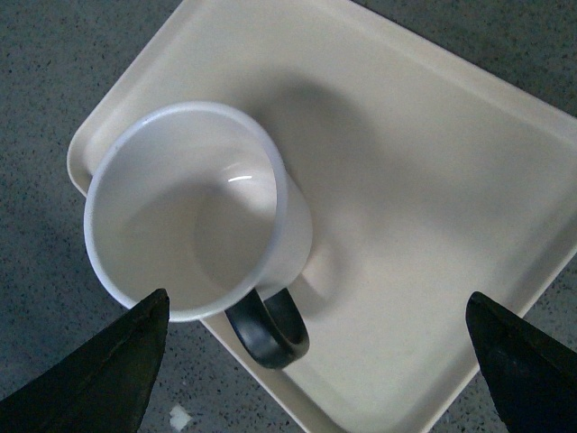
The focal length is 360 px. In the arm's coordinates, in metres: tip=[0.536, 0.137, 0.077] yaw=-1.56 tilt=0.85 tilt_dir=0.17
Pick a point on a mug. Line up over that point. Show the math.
Mug: pixel (196, 214)
Where the gripper would land: (336, 319)
Offset right in the image ≈ -0.089 m
Offset up in the image ≈ 0.066 m
Image right, in the arm's axes = (cos(yaw), sin(yaw)) = (cos(-1.56), sin(-1.56)) = (0.011, -1.000)
Image up, in the arm's axes = (-sin(yaw), cos(yaw)) = (1.000, 0.011)
Move = offset right × image right + offset up × image up = -0.089 × (0.011, -1.000) + 0.066 × (1.000, 0.011) = (0.065, 0.090) m
Goal = tip + move = (0.536, 0.137) + (0.065, 0.090) = (0.601, 0.227) m
Distance to move = √(0.065² + 0.090²) = 0.111 m
Lined up before moving (within 0.02 m)? 0.111 ≥ 0.02, so no
